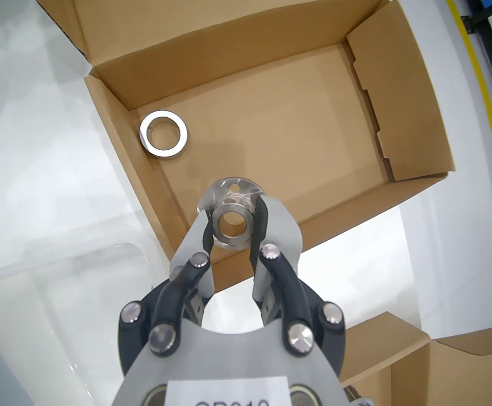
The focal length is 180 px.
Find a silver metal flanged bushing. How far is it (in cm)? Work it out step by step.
Pixel: (146, 126)
Opposite edges: (139, 134), (187, 134)
Apparent size = 187 - 139 = 48 px
Actual size ≈ 5.2 cm
Distance from the camera = focal length * actual size / apparent size = 180 * 5.2 / 48 = 19.5 cm
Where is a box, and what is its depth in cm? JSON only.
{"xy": [315, 102], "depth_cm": 23.7}
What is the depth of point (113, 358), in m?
0.223
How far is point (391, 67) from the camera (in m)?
0.193
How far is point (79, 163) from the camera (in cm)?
20.8
